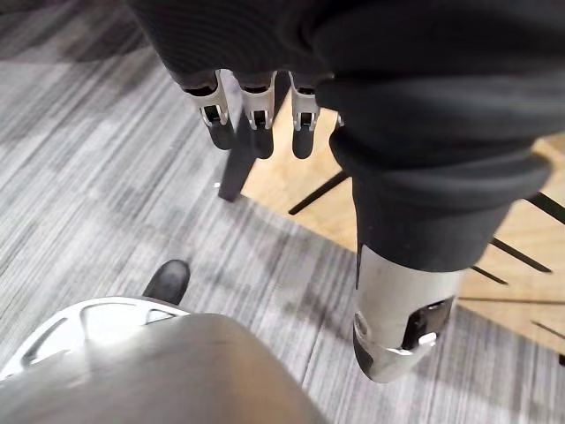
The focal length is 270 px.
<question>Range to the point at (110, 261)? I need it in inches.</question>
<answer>22.2</answer>
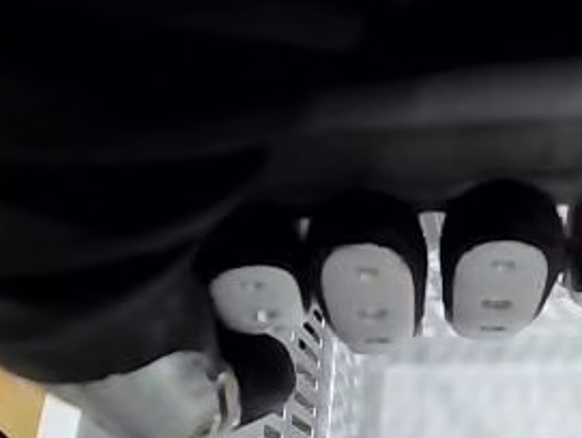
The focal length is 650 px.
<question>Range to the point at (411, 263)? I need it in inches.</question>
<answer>3.3</answer>
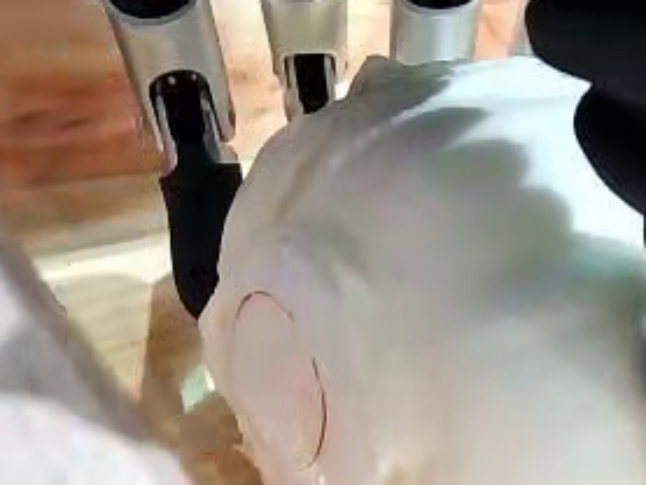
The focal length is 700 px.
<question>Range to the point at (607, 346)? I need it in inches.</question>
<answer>3.1</answer>
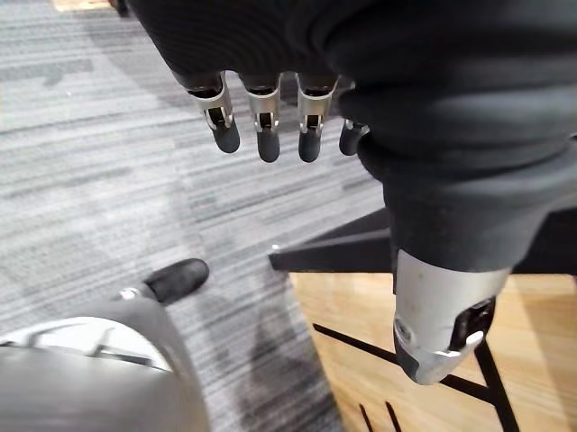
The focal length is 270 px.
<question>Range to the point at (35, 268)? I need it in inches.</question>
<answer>20.2</answer>
